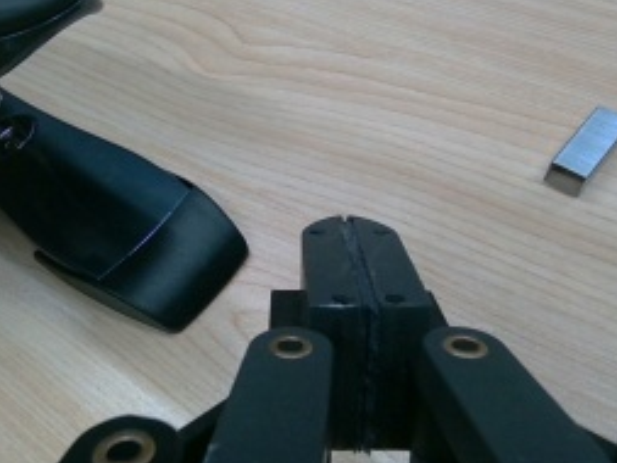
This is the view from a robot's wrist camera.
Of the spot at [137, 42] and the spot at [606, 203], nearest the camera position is the spot at [606, 203].
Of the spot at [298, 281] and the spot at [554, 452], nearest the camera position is the spot at [554, 452].
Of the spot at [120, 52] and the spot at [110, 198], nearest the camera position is the spot at [110, 198].
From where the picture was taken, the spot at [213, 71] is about 23.8 cm away.
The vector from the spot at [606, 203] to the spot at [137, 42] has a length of 21.6 cm.
